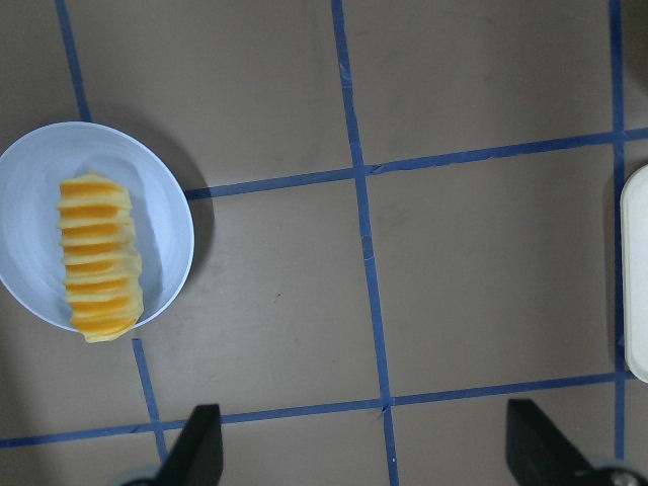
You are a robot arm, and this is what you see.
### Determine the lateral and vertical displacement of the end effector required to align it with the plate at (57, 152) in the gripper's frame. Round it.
26 cm to the left; 11 cm up

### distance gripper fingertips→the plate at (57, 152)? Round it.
approx. 40 cm

